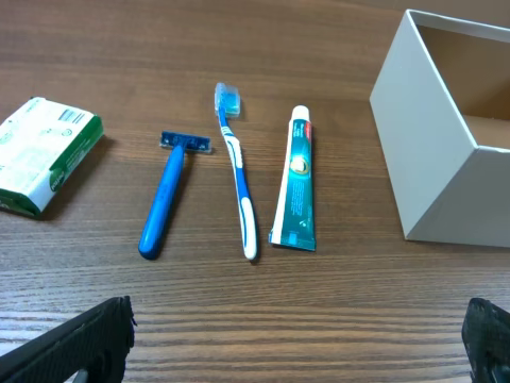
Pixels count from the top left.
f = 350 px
Taking the top-left corner as the origin, which would have the maximum y pixel coordinate, the toothpaste tube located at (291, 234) or the green packet located at (17, 166)?
The toothpaste tube.
Seen from the wrist camera, if the arm fetches the green packet located at (17, 166) and brings it back to the gripper's starting point, is the trip out a move to the left?
Yes.
If each object's y is its pixel distance from the top edge of the image, which is nearer zero, the green packet located at (17, 166) or the toothpaste tube?
The green packet.
If the picture were mirrored horizontally, on which side of the toothpaste tube would the green packet located at (17, 166) show up, left or right?
Right.
